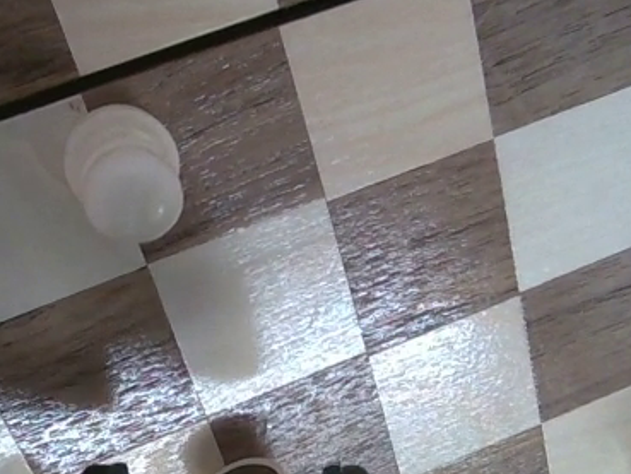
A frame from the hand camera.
**Measure the straight-line distance from the point at column 98, row 237 to the point at column 606, row 158.
Options: 1.5 centimetres | 8.9 centimetres | 4.9 centimetres | 2.7 centimetres**
8.9 centimetres

**What's the distance between the point at column 457, row 65 and the point at column 260, row 315?
Options: 5.1 centimetres | 8.7 centimetres | 14.8 centimetres**
5.1 centimetres

**How long would a straight line from the point at column 541, row 93 to the point at column 455, row 248 be?
Options: 1.7 centimetres | 2.9 centimetres | 4.9 centimetres**
2.9 centimetres

